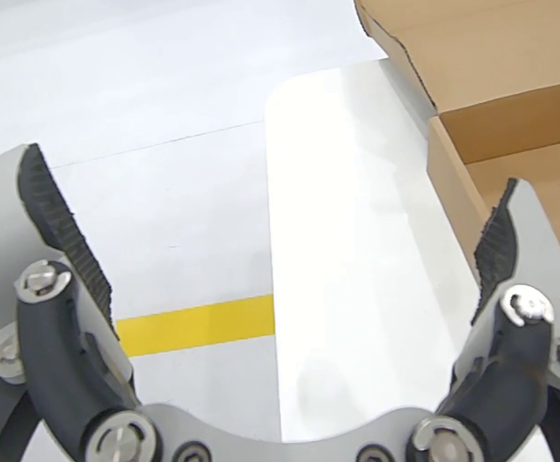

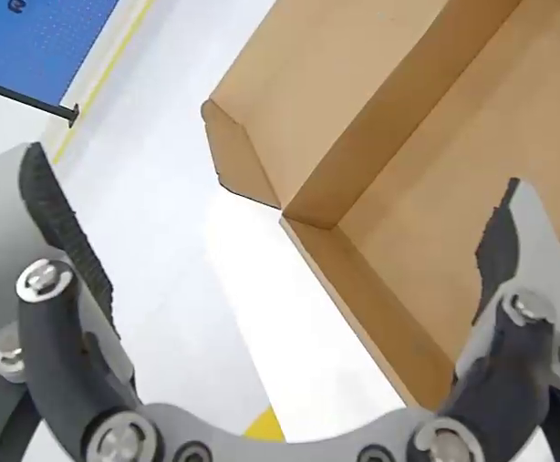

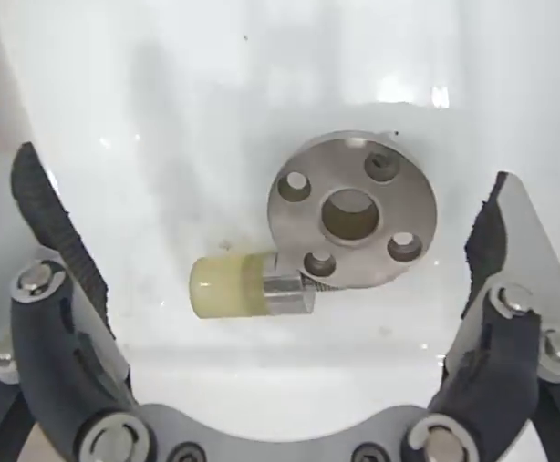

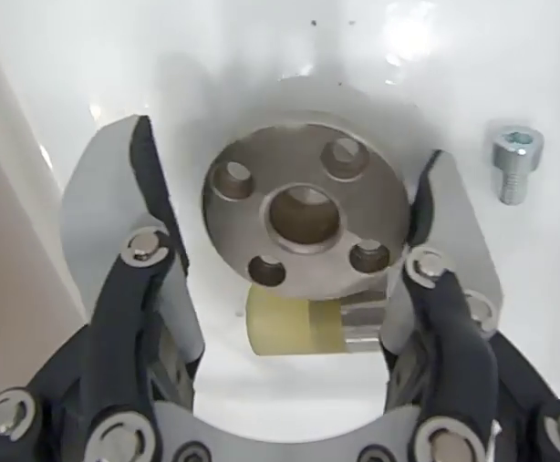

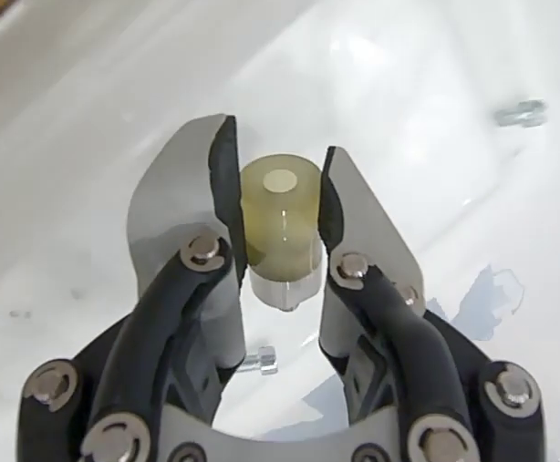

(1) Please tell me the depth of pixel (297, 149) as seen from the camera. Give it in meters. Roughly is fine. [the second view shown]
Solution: about 0.4 metres
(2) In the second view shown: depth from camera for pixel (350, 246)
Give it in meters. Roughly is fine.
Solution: about 0.4 metres
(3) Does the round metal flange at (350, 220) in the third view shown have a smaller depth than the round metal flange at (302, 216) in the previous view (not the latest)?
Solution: no
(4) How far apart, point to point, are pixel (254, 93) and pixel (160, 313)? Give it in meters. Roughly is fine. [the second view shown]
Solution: about 1.3 metres
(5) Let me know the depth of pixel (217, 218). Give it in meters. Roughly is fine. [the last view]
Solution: about 0.1 metres
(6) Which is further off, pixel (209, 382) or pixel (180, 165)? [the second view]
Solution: pixel (180, 165)
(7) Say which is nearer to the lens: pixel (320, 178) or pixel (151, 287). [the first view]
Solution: pixel (320, 178)
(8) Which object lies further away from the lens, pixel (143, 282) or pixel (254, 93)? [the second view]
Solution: pixel (143, 282)
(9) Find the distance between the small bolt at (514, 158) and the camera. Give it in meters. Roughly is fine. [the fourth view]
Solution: about 0.1 metres
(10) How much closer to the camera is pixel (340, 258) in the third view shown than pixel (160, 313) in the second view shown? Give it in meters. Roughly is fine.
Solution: 1.6 metres
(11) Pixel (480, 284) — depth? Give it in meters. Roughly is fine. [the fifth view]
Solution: about 0.3 metres
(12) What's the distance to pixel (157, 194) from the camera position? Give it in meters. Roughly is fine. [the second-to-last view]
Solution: about 0.1 metres
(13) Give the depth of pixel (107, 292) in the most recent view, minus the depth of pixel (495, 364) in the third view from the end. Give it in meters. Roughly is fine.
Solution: 0.1 metres
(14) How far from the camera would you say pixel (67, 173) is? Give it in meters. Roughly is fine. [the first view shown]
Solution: about 1.4 metres
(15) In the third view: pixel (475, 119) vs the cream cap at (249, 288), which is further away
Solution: the cream cap at (249, 288)
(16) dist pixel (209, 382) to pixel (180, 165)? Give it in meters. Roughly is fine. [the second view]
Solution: about 0.9 metres
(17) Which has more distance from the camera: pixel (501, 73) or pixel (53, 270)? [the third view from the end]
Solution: pixel (501, 73)
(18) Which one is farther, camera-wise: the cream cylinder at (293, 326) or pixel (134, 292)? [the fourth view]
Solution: the cream cylinder at (293, 326)
